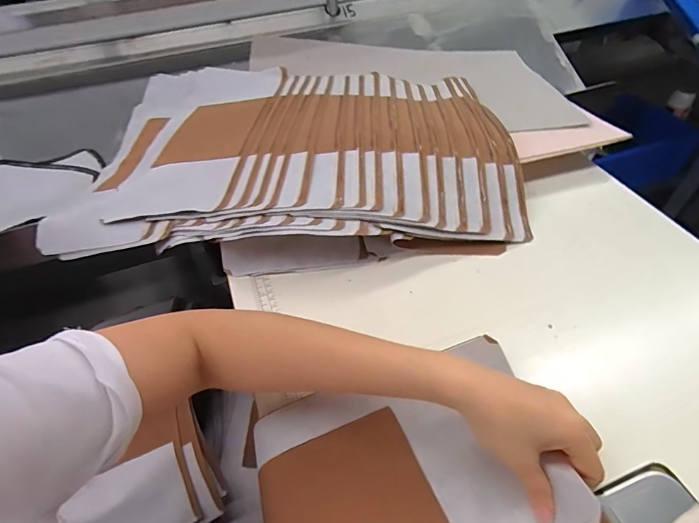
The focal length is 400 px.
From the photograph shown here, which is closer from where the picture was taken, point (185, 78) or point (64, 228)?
point (64, 228)

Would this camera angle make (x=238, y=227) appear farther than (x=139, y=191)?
No

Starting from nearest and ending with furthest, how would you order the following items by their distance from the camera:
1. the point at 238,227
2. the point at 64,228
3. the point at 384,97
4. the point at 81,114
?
the point at 238,227
the point at 64,228
the point at 384,97
the point at 81,114

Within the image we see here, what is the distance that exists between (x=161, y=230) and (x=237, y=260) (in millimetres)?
96

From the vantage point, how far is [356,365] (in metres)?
0.297

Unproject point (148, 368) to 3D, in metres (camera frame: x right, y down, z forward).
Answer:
(-0.154, 0.082, 0.305)

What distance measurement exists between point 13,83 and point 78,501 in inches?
28.97

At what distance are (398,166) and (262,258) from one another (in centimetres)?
20.4

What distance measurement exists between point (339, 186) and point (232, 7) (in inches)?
22.52

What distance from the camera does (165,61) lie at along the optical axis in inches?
29.12

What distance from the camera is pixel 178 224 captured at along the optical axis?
469 millimetres

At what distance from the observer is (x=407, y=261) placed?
46.4 centimetres

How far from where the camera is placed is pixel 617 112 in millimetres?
1288

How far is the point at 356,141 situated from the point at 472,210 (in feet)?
0.582

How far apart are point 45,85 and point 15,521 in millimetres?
777

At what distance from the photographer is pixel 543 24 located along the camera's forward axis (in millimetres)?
871

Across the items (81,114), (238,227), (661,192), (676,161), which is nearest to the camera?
(238,227)

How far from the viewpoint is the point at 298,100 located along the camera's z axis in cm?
65.8

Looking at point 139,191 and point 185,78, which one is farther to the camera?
point 185,78

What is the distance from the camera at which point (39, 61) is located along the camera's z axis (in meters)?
0.724

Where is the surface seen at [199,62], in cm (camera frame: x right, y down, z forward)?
(-28.6, -37.9, 75.6)

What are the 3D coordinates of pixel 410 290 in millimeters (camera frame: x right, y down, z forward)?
(67, 32, 437)

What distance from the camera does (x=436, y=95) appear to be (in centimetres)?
68.7
